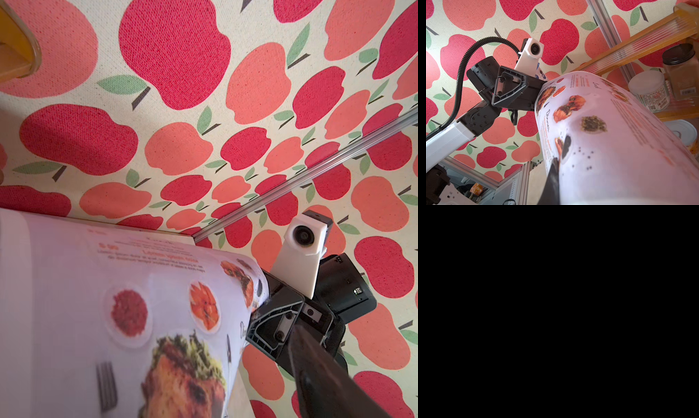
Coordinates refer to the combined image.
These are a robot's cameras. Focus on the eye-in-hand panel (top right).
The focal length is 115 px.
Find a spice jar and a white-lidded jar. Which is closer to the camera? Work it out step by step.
Spice jar: pixel (681, 70), depth ~ 22.0 cm
White-lidded jar: pixel (648, 92), depth ~ 24.9 cm
Depths: 22.0 < 24.9
Closer to the camera: spice jar
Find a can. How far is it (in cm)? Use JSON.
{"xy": [683, 136], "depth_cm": 27.3}
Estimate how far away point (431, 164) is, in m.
0.237
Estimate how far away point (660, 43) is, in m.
0.206
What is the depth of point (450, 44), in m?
0.441
